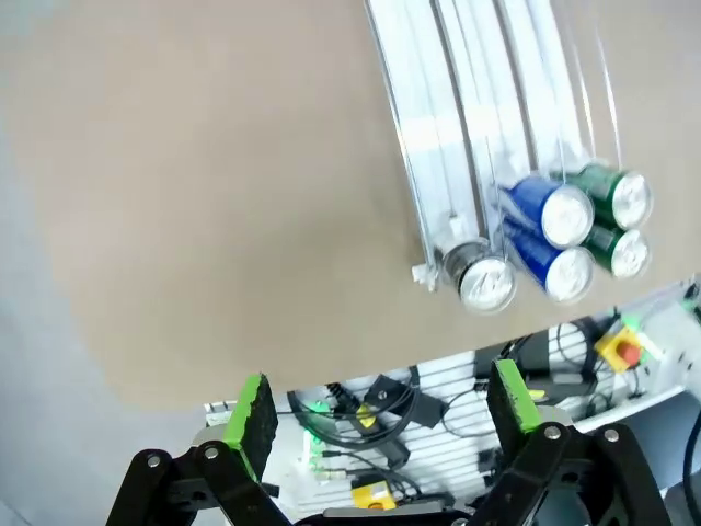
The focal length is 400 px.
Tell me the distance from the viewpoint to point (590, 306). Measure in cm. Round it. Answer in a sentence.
From where the picture was taken, point (590, 306) is about 48 centimeters away.
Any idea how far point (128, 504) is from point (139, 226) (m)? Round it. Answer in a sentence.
The vector from point (128, 504) to point (139, 226) has a length of 0.42 meters.
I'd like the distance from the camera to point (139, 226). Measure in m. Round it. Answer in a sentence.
From the lens, point (139, 226) is about 0.43 meters away.
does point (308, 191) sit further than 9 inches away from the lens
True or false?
True
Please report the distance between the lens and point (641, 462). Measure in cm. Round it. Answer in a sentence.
The z-distance from the camera to point (641, 462) is 7 centimeters.
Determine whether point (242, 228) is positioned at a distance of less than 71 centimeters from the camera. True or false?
True
